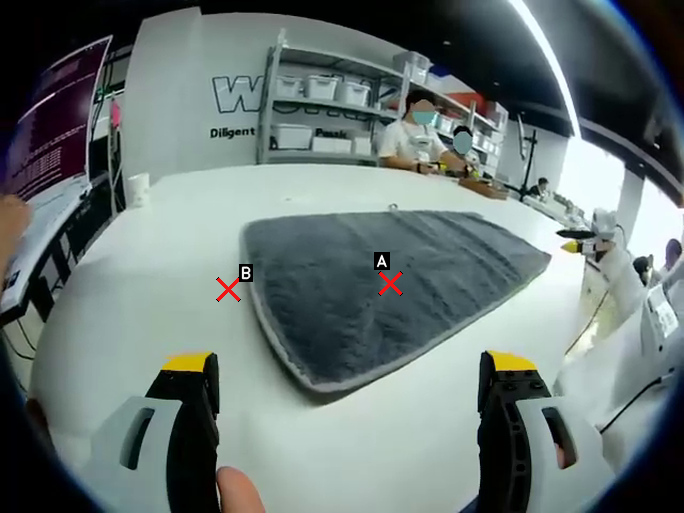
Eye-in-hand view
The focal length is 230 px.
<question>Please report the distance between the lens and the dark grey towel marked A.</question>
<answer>10.8 inches</answer>
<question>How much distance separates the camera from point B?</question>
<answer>9.2 inches</answer>
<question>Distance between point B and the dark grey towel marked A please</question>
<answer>7.7 inches</answer>
